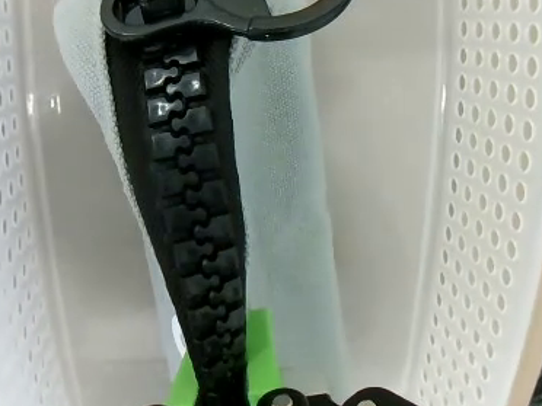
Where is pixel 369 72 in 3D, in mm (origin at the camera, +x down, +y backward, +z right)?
(-59, -233, 45)

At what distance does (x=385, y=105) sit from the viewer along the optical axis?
239 millimetres

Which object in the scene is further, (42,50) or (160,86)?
(42,50)

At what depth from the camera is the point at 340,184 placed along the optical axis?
0.812 feet

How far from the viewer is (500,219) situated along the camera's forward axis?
0.688 ft

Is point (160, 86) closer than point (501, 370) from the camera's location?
Yes

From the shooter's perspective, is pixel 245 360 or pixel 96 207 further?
pixel 96 207

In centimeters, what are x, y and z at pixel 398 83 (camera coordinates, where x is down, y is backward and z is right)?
(-5.5, -23.6, 6.0)

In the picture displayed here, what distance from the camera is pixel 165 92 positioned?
0.107 m

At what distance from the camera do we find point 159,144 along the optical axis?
0.108 metres

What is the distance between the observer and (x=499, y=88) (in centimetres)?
20.0

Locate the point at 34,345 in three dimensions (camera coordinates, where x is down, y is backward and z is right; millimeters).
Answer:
(64, -211, -103)

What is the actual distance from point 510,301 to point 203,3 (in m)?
0.174

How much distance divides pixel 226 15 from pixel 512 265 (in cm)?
15.9

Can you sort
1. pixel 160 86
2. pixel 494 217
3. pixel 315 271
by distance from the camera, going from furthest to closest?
1. pixel 494 217
2. pixel 315 271
3. pixel 160 86

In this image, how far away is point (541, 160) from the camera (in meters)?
0.185

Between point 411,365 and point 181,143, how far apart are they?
219 mm

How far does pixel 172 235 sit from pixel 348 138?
0.477 feet

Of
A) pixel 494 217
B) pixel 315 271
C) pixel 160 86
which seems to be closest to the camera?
pixel 160 86

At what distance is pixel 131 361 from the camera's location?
0.813ft

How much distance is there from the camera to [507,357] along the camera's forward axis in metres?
0.210

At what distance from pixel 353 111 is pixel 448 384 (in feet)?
0.468

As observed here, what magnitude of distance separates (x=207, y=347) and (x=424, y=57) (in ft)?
0.567
